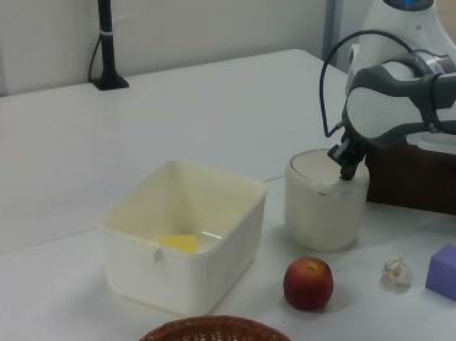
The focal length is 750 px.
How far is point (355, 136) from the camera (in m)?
1.133
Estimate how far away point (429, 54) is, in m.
0.950
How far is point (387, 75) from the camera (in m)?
0.905
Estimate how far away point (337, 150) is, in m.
1.144
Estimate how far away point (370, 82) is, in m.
0.906
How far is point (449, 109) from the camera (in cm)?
83.1
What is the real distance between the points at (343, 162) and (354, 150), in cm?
2.7
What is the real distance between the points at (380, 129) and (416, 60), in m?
0.102
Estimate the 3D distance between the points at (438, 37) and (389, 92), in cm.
12.4
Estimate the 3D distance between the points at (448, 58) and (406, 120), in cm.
12.5
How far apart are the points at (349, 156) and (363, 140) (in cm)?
5.9
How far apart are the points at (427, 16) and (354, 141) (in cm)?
24.8
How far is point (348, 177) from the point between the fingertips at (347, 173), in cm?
1.1
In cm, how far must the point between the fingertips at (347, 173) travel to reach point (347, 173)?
2.2
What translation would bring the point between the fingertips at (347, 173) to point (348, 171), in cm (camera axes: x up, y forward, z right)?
0.2, -2.6, 0.1
